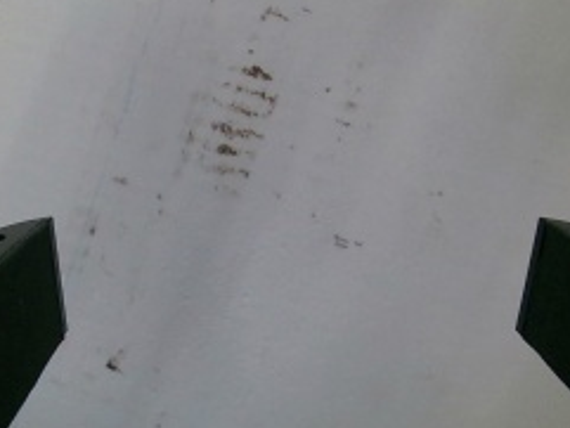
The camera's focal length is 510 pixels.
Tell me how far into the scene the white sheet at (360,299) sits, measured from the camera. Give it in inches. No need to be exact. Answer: 11
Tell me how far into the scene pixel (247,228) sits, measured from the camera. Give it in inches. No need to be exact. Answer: 11
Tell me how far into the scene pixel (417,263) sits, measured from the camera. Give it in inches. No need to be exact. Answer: 11
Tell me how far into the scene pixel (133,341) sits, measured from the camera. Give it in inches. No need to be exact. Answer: 11
